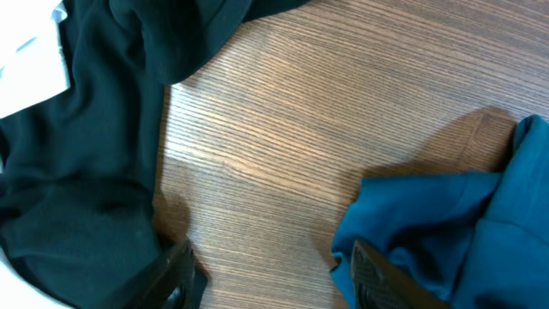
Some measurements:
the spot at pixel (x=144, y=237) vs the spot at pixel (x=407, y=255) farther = The spot at pixel (x=407, y=255)
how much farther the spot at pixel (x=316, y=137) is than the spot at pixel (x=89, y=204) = 36 mm
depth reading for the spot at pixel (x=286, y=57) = 179 mm
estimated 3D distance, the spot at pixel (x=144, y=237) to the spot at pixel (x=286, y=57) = 139 mm
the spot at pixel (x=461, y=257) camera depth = 197 mm
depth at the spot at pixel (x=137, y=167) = 180 mm
